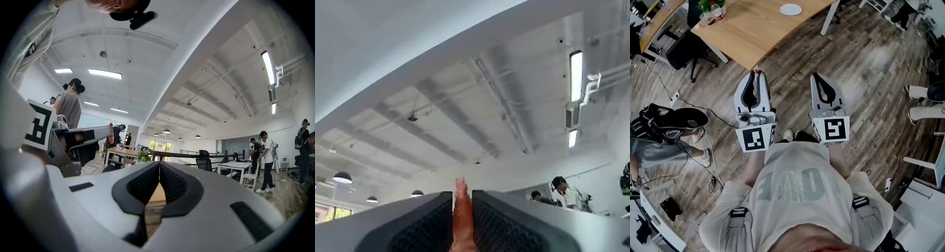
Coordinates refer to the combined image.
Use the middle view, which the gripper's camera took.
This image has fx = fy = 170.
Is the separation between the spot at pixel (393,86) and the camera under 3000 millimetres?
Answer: Yes
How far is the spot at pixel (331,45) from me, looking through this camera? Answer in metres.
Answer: Its depth is about 2.25 metres.
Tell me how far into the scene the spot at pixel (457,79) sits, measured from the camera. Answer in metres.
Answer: 3.35 metres.
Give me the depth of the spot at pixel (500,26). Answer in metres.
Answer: It's 0.99 metres away.
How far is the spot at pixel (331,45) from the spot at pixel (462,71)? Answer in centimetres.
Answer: They're about 244 centimetres apart.
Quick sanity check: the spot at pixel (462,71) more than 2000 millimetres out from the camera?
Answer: Yes
